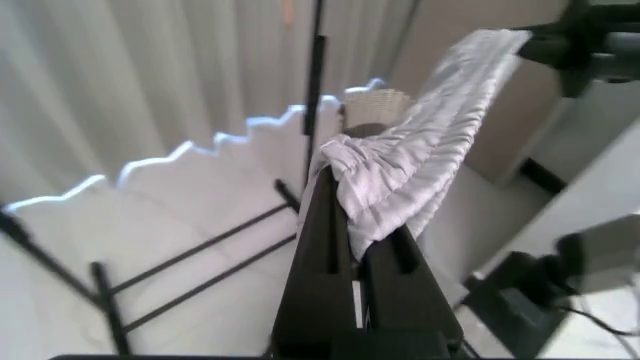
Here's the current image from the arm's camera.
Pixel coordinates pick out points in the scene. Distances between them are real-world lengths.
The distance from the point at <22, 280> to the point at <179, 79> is 0.853 m.
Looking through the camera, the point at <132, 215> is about 1.243 m away.
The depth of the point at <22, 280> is 1.043 m.
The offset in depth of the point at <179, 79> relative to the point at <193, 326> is 0.220 m.
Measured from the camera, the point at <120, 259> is 1.125 m away.
